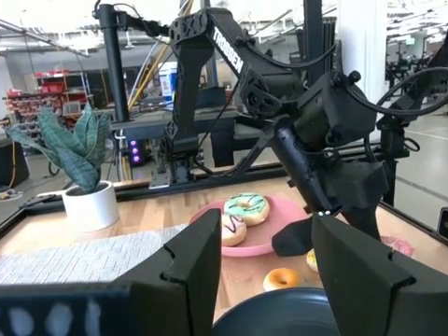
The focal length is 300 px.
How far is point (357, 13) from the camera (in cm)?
300.7
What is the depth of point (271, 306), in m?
0.307
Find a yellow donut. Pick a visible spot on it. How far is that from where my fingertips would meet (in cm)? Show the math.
Where the fingertips would meet: at (271, 223), depth ≈ 11.0 cm
Yellow donut: at (280, 279), depth ≈ 36.3 cm
Ahead = object depth − fingertip depth = 36.3 − 11.0 = 25.3 cm
Right of the fingertips ≈ 3.4 cm
Down from the fingertips ≈ 11.2 cm
Straight-line distance = √(ahead² + right² + down²) = √(25.3² + 3.4² + 11.2²) = 27.9 cm
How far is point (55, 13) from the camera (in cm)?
355.8
